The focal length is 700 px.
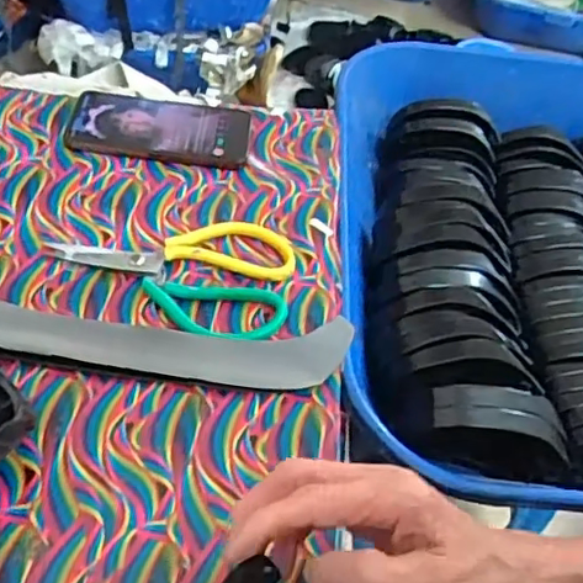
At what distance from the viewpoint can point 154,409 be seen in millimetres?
468

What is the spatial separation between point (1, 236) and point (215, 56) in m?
1.23

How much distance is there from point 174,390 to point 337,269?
17.2cm

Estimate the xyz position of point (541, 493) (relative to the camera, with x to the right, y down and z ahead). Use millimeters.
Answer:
(180, 145, 520)

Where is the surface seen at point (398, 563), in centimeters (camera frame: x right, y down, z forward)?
(4.7, 12.0, 31.8)

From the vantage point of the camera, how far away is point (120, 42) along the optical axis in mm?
1620

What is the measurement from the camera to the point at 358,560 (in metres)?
0.32

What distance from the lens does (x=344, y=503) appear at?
1.079 feet

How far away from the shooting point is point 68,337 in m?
0.48

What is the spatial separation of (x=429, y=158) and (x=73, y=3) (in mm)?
1052

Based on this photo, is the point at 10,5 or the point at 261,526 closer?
the point at 261,526

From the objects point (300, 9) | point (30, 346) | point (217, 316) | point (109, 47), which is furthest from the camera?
point (300, 9)

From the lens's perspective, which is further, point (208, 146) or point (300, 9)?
point (300, 9)

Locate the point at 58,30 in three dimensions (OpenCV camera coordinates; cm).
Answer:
(-53.6, -60.0, 156.5)

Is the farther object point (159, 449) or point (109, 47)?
point (109, 47)

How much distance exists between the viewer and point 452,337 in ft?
1.88

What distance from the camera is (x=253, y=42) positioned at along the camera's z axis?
67.93 inches

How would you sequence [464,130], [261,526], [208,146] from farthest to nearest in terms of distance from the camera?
[464,130], [208,146], [261,526]

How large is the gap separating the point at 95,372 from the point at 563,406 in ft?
1.43

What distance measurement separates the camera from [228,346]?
0.49m

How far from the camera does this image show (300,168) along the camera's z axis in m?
0.64

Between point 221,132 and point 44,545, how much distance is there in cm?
38.9

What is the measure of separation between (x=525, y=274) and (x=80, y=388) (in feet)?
1.68
